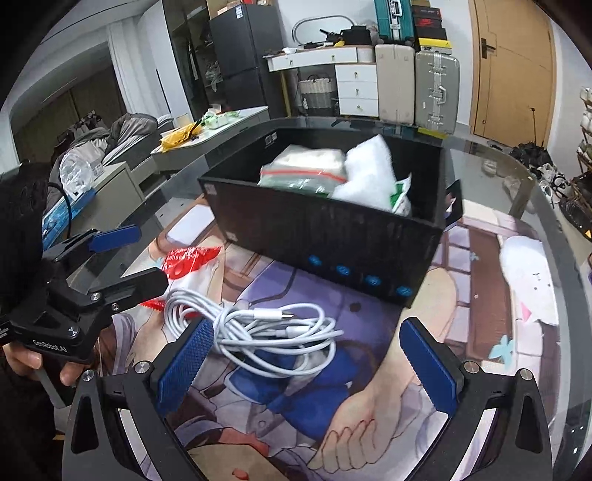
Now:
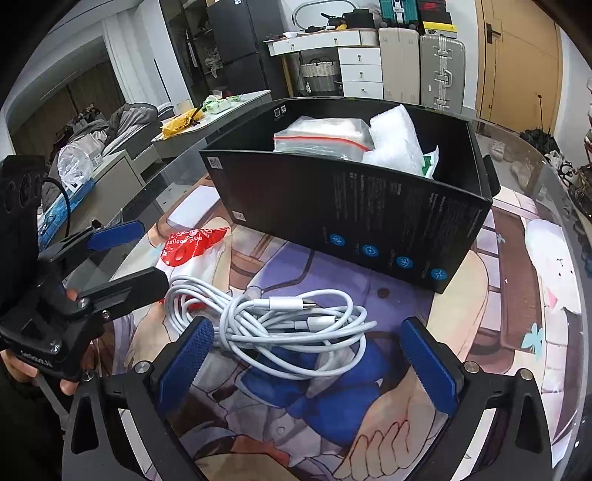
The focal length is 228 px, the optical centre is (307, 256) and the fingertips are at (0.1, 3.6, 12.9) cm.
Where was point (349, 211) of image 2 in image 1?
[323, 236]
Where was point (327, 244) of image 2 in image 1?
[307, 263]
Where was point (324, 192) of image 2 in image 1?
[301, 220]
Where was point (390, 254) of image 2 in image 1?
[360, 273]
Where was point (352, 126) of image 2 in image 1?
[332, 157]
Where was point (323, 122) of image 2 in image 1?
[306, 154]
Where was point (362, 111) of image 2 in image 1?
[343, 140]
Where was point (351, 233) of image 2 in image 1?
[326, 255]
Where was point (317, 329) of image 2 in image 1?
[293, 336]
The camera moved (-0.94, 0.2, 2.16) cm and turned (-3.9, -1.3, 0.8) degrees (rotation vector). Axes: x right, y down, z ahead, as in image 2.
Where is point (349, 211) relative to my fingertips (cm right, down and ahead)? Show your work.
Same point in image 1: (323, 236)
Lens distortion: small
Without the rotation = (323, 236) rotated by (3.9, 1.3, -0.8) degrees = (328, 220)
Disparity in x = 328 - 349 = -21 px
Pixels from centre = 328 - 307 = 21 px
Depth = (focal length * move right - pixels from centre * move ahead) / disparity = (228 * (-0.94) - 21 * 2.16) / (-21) = (-214.32 - 45.36) / (-21) = -259.68 / (-21) = 12.4 cm
Right of the camera = (x - centre x) * depth / focal length = (349 - 307) * 12.4 / 228 = 2.3 cm
Down from the camera = (y - centre y) * depth / focal length = (211 - 256) * 12.4 / 228 = -2.4 cm
Offset = (right, down, depth) - fingertips = (2.3, -2.4, 12.4) - (0.1, 3.6, 12.9) = (2.2, -6.0, -0.5) cm
Is that point where the fingertips would close? no
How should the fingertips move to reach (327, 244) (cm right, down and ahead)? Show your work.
Same point in image 1: (307, 263)
Lens distortion: small
Without the rotation = (307, 263) rotated by (3.9, 1.3, -0.8) degrees = (312, 247)
Disparity in x = 312 - 327 = -15 px
Pixels from centre = 312 - 307 = 5 px
Depth = (focal length * move right - pixels from centre * move ahead) / disparity = (228 * (-0.94) - 5 * 2.16) / (-15) = (-214.32 - 10.8) / (-15) = -225.12 / (-15) = 15.0 cm
Right of the camera = (x - centre x) * depth / focal length = (327 - 307) * 15.0 / 228 = 1.3 cm
Down from the camera = (y - centre y) * depth / focal length = (244 - 256) * 15.0 / 228 = -0.8 cm
Offset = (right, down, depth) - fingertips = (1.3, -0.8, 15.0) - (0.1, 3.6, 12.9) = (1.2, -4.4, 2.1) cm
Is that point where the fingertips would close? no
